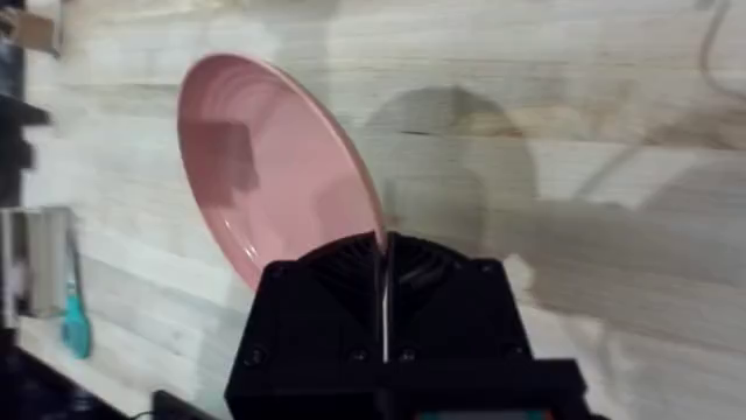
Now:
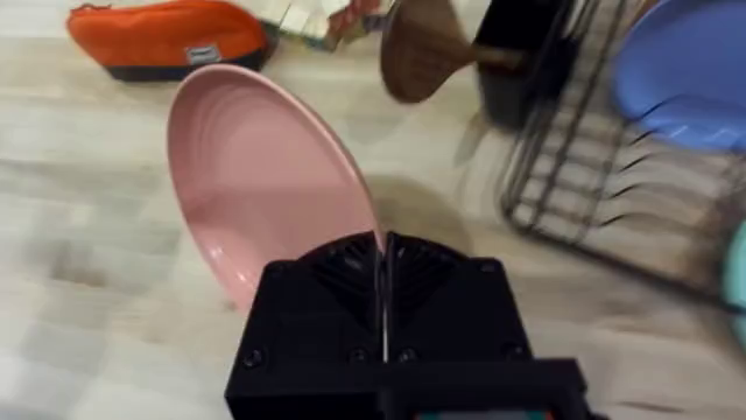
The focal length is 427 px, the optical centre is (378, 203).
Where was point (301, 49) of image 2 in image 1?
out of view
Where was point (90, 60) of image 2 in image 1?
out of view
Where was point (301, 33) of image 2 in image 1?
out of view
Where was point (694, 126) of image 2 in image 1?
out of view
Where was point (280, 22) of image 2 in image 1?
out of view
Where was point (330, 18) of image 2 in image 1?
out of view
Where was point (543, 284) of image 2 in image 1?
out of view
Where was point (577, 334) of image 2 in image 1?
out of view
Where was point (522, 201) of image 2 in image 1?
out of view
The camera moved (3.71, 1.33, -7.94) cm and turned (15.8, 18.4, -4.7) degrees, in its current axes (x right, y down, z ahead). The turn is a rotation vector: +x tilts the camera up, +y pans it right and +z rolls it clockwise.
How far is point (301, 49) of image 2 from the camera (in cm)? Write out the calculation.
In image 1: out of view, so can't triangulate
Depth ≈ 52.1 cm
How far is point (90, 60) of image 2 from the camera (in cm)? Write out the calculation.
In image 1: out of view, so can't triangulate
Depth ≈ 58.7 cm
